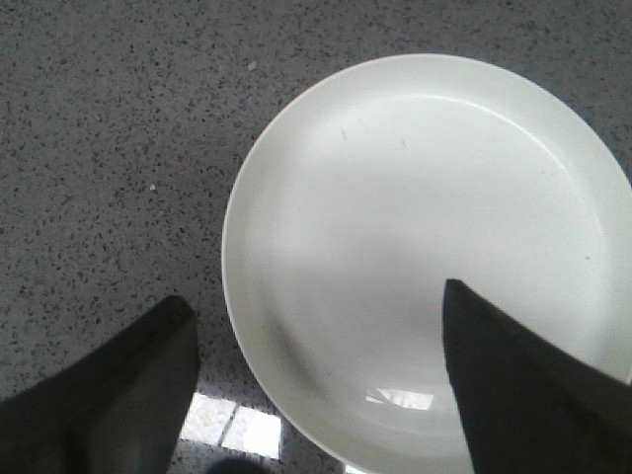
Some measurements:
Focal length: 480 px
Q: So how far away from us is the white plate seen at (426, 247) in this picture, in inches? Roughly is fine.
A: The camera is separated from the white plate seen at (426, 247) by 9 in.
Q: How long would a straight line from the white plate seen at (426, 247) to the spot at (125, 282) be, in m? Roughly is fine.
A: A straight line from the white plate seen at (426, 247) to the spot at (125, 282) would be 0.14 m long.
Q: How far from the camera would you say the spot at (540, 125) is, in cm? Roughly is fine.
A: From the lens, the spot at (540, 125) is about 23 cm away.
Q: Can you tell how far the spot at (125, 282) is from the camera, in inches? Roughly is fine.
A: The estimated depth of the spot at (125, 282) from the camera is 9 in.
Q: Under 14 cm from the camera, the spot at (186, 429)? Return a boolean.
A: False
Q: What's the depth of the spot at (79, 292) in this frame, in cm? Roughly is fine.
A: The spot at (79, 292) has a depth from the camera of 23 cm.
